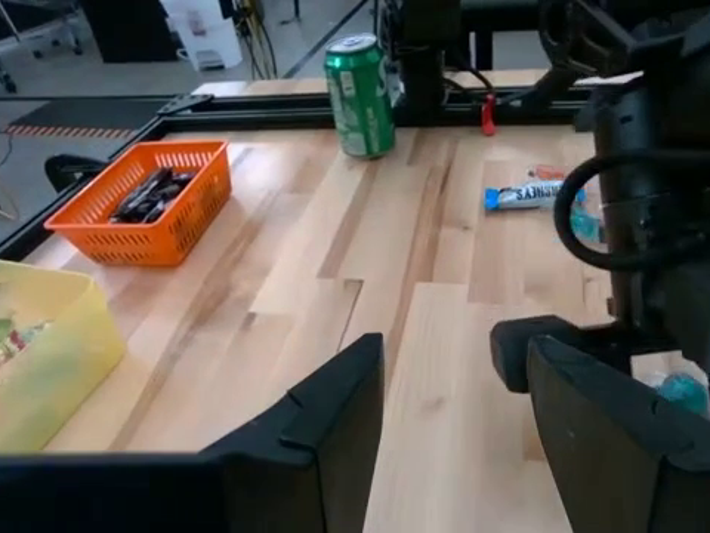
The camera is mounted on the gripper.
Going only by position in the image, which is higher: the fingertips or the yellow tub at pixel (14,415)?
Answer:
the fingertips
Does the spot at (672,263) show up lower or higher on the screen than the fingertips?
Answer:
higher
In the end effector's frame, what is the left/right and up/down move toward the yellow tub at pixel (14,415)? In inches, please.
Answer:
left by 10.0 inches, down by 5.0 inches
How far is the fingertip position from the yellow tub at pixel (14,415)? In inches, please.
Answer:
12.5 inches
